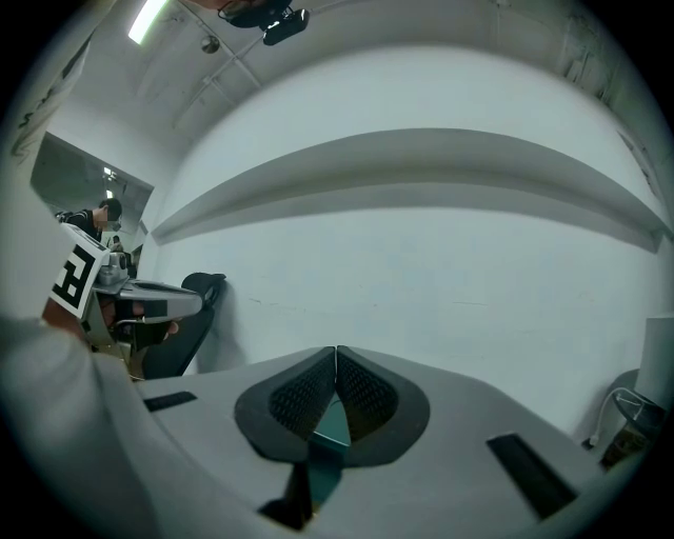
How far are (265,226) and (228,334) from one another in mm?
523

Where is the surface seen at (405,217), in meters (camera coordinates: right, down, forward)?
(0.211, -0.156, 0.445)

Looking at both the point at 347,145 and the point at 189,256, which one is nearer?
the point at 347,145

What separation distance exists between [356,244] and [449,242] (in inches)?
10.70

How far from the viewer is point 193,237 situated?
955 mm

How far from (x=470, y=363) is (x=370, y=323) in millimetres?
298

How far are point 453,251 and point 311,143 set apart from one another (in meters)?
0.533

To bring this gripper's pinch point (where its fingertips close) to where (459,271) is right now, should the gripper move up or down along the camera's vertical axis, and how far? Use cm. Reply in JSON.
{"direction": "up", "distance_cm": 4.7}

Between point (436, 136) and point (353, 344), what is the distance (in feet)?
2.075

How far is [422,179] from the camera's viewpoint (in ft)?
1.463

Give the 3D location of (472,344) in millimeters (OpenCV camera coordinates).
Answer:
(354, 198, 314)

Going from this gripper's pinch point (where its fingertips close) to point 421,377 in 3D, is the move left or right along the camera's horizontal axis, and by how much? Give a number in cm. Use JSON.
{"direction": "right", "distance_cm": 4.9}

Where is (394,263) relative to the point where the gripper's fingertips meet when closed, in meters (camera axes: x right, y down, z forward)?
(0.172, -0.068, 0.326)

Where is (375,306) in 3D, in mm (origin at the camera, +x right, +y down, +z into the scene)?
(109, 106, 427)

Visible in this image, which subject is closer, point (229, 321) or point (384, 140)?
point (384, 140)

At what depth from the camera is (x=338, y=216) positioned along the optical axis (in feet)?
1.733

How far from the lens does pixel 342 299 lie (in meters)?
0.466

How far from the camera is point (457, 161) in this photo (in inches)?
14.75

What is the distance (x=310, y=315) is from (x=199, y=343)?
396 mm

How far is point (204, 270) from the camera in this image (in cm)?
78.9

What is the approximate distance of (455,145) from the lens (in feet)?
1.060

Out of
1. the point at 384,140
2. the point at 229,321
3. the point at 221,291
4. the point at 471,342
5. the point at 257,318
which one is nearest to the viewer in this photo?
the point at 471,342

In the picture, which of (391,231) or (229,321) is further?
(229,321)

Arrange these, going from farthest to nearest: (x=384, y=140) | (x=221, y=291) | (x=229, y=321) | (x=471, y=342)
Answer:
(x=221, y=291) > (x=229, y=321) > (x=384, y=140) > (x=471, y=342)

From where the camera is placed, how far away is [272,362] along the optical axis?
81mm

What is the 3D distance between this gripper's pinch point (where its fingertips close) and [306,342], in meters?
0.422

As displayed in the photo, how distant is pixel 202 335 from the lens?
414 mm
